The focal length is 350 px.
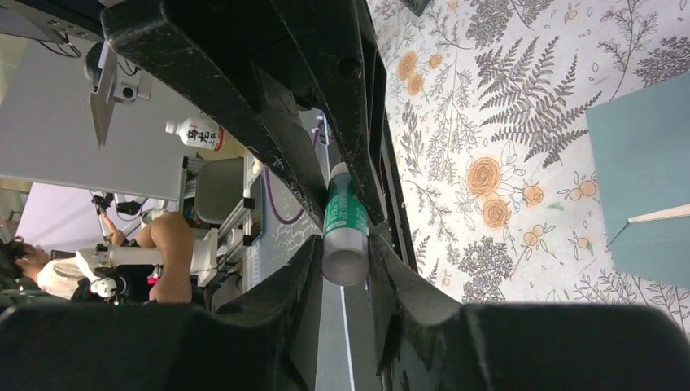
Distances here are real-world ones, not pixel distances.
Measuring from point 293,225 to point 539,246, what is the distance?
0.489 meters

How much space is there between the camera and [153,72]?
10.8cm

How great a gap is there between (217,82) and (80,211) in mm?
2932

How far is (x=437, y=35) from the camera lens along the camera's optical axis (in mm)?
445

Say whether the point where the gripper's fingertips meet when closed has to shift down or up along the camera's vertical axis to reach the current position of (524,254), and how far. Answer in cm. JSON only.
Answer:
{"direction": "down", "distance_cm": 3.0}

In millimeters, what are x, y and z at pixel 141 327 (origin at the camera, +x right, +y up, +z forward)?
(-19, -12, 32)

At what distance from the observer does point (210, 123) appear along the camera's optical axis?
92.1 cm

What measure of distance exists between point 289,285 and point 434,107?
0.386 m

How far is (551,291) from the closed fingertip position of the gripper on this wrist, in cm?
22.3

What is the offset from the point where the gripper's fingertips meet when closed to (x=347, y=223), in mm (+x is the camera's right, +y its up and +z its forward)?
(1, 9, -8)

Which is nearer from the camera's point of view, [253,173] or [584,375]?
[584,375]

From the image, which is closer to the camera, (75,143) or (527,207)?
(527,207)

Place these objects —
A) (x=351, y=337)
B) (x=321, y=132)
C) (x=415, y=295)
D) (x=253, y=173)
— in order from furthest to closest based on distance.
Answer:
1. (x=253, y=173)
2. (x=321, y=132)
3. (x=351, y=337)
4. (x=415, y=295)

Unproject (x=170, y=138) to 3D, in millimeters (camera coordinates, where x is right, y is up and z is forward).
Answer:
(-1185, 409, 2329)

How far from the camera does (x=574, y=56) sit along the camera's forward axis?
298mm

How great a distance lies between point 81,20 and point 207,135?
1.953 feet

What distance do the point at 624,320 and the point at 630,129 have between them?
0.969 ft

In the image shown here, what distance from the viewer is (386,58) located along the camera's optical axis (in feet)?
1.741

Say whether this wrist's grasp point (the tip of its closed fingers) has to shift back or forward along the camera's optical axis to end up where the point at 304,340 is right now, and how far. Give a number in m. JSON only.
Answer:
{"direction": "back", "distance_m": 0.057}

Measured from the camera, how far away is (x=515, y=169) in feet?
1.079

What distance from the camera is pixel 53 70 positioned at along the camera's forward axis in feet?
6.513

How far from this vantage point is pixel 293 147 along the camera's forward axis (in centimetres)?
15.5

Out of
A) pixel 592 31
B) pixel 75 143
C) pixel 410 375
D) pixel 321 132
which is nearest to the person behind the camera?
pixel 410 375

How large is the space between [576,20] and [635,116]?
10.6 centimetres

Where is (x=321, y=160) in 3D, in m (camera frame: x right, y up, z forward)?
(-0.049, 0.071, 0.650)

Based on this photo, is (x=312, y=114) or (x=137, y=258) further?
(x=137, y=258)

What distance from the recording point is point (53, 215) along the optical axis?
2.329 meters
